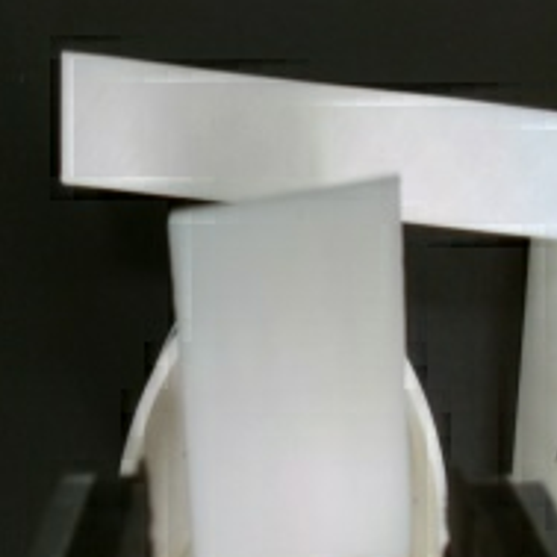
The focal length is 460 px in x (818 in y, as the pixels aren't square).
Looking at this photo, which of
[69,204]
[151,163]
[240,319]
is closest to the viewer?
[240,319]

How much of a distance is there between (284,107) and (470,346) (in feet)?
0.285

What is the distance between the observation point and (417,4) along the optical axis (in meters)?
0.158

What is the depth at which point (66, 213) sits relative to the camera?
0.156m

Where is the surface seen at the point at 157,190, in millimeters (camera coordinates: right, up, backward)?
(-33, 14, -127)

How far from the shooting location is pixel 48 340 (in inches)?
6.25

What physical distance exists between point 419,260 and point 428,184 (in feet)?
0.114

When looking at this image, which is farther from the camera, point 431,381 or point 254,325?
point 431,381

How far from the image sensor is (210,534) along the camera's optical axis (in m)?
0.094

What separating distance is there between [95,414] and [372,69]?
0.117 m

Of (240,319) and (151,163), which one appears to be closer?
(240,319)

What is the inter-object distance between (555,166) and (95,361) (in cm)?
14.8

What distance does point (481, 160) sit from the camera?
132mm

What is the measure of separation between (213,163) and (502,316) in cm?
10.8

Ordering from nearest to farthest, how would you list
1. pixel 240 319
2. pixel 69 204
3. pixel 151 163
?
pixel 240 319
pixel 151 163
pixel 69 204

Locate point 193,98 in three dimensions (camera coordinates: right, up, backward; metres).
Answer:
(-0.023, 0.027, -0.125)

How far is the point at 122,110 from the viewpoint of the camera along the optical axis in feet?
0.408

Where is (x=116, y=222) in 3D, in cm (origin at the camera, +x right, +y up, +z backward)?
(-5.5, 1.1, -15.7)

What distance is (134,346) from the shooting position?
16.1cm

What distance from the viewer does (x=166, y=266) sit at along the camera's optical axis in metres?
0.159

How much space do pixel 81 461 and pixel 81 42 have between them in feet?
0.265

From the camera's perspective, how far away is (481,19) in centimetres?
16.0

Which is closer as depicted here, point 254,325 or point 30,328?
point 254,325
